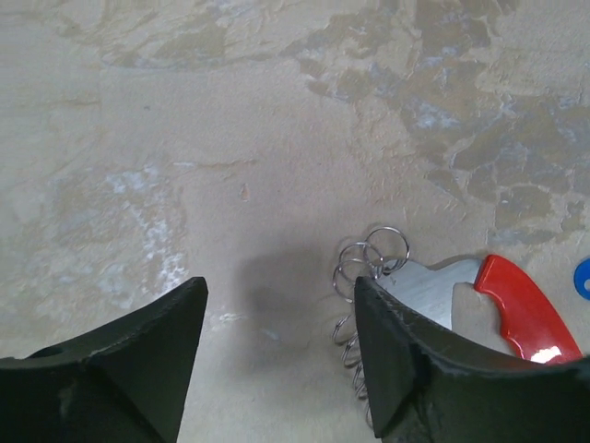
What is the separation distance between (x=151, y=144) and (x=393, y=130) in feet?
0.43

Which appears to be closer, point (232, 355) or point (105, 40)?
point (232, 355)

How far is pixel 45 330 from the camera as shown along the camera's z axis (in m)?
0.19

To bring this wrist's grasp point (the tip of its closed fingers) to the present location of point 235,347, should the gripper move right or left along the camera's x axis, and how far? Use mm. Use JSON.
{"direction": "left", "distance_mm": 24}

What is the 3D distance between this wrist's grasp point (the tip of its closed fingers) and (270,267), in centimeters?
3.7

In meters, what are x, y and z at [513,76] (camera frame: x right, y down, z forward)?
(0.113, -0.078, 0.187)

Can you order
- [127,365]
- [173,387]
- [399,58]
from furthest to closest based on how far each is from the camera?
1. [399,58]
2. [173,387]
3. [127,365]

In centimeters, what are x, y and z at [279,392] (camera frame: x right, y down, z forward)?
(-1.0, 8.4, 17.8)

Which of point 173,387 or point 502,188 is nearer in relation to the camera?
point 173,387

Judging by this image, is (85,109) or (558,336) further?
(85,109)

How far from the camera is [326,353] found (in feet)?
0.59

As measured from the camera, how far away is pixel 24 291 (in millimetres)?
190

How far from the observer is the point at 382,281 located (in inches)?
7.10

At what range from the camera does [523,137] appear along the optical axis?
0.602 ft

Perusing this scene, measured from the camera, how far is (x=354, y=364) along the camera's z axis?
0.18 metres

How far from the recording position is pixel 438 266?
0.589ft

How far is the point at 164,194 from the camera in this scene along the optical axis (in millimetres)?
191

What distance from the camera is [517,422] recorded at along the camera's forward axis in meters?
0.05

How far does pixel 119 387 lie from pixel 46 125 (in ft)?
0.61

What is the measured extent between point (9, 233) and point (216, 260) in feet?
0.38

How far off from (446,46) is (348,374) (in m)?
0.18

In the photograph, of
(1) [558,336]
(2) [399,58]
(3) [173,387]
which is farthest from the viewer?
(2) [399,58]

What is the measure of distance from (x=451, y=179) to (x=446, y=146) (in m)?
0.02

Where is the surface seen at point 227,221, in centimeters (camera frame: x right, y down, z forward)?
(-3.8, -0.2, 18.8)

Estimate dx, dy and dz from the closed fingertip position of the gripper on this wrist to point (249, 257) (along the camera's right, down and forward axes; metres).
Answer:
(-0.018, -0.008, 0.037)

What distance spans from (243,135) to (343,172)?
57 millimetres

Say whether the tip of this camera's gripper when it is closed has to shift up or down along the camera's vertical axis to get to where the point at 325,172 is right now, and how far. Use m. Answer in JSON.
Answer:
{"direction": "up", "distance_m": 0.052}
